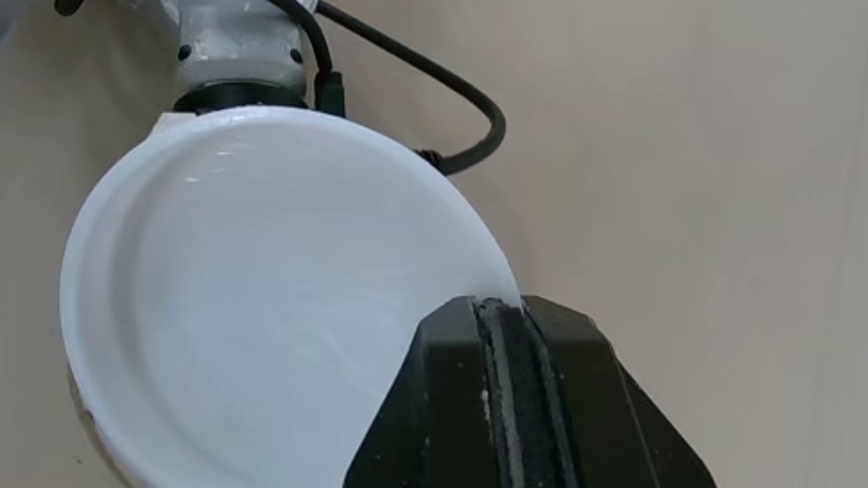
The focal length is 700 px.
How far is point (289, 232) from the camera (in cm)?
10.6
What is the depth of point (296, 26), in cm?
24.1
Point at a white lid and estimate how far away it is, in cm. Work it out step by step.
Location: (255, 264)
Opposite edges: (133, 473), (386, 138)
Apparent size = sqrt((386 - 133)**2 + (473 - 138)**2) = 420 px
Actual size ~ 6.2 cm
Depth = focal length * actual size / apparent size = 700 * 6.2 / 420 = 10.3 cm
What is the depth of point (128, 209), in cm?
9.9
